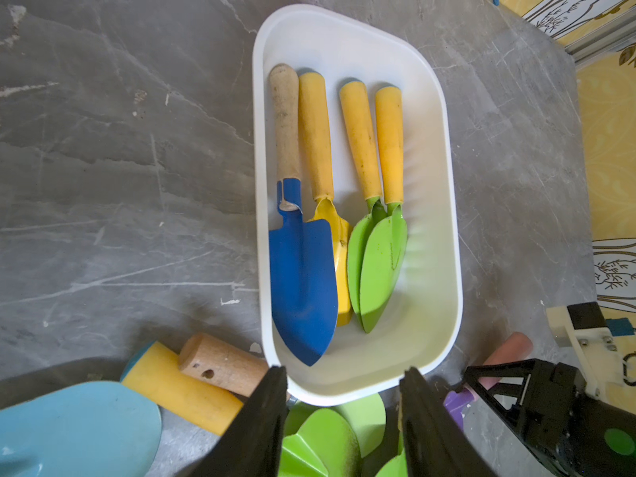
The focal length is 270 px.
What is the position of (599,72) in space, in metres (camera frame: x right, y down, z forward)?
(0.564, -0.312, 0.481)

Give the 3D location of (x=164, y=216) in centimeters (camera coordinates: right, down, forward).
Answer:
(-10.6, -1.4, 19.4)

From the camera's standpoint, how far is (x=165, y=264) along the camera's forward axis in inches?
7.57

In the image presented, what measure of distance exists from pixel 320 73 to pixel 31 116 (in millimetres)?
194

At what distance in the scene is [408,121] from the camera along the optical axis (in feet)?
0.817

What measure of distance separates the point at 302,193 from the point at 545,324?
1.342ft

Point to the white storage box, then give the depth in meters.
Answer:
[451, 231], 0.216 meters

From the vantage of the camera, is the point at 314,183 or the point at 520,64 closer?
the point at 314,183

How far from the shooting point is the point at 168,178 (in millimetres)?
196

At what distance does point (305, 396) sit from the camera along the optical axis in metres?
0.156

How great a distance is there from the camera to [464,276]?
30.9 centimetres

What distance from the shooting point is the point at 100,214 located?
7.10 inches

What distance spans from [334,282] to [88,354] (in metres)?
0.155

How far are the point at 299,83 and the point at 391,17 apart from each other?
0.554ft

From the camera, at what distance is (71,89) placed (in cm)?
17.8

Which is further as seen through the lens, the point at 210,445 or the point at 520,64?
the point at 520,64

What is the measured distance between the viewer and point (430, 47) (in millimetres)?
313

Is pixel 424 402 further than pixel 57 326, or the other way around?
pixel 57 326
